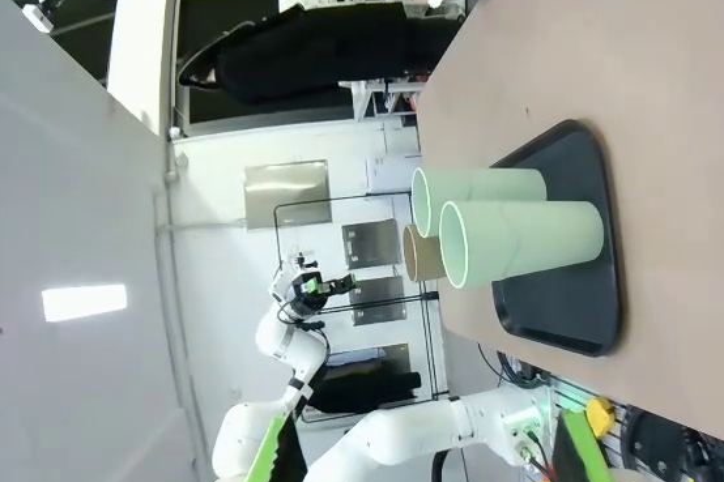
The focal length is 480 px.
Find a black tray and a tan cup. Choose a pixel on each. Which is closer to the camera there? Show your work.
Black tray: at (565, 307), depth ≈ 57.2 cm
Tan cup: at (422, 251), depth ≈ 65.9 cm
Compare the depths: 57.2 < 65.9
Closer: black tray
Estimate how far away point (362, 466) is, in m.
0.925
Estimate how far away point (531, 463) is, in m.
0.933
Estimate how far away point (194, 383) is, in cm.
398.8
